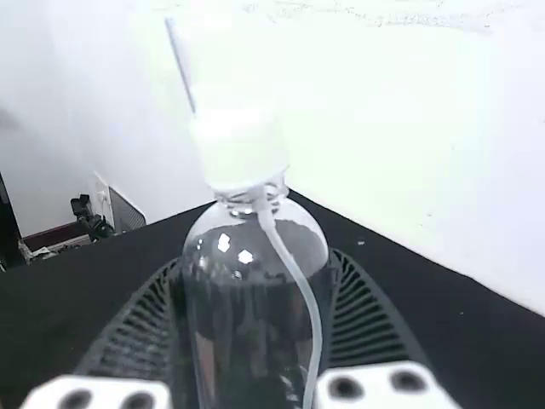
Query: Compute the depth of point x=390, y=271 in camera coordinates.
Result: Around 0.404 metres
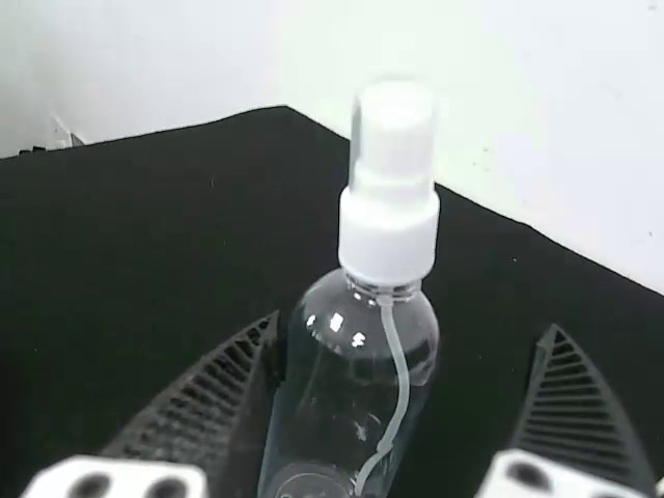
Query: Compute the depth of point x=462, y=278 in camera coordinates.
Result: Around 0.311 metres
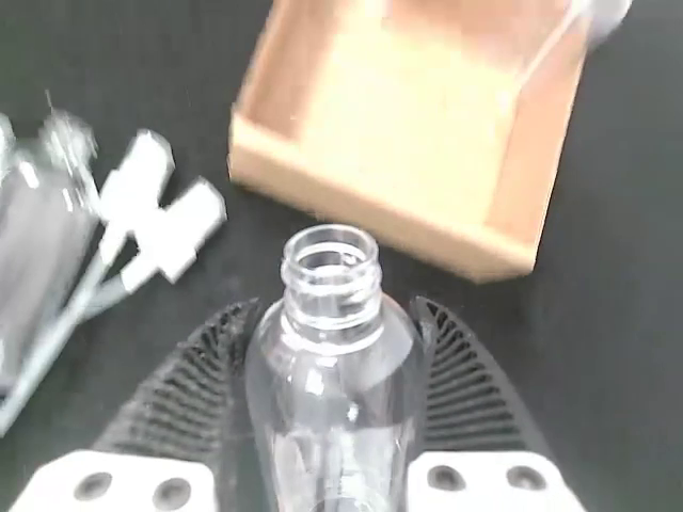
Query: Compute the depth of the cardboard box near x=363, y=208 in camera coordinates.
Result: Around 0.234 metres
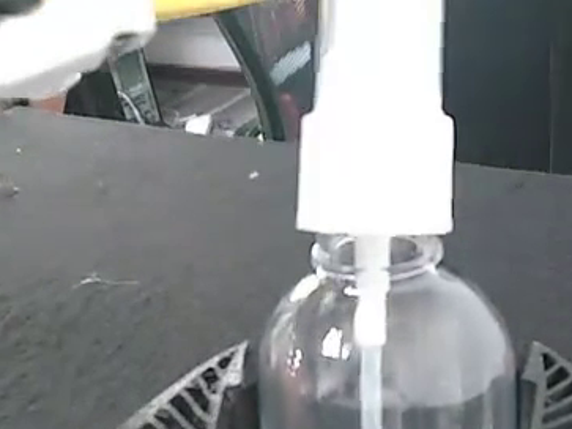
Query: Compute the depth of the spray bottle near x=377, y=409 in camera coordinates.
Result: Around 0.113 metres
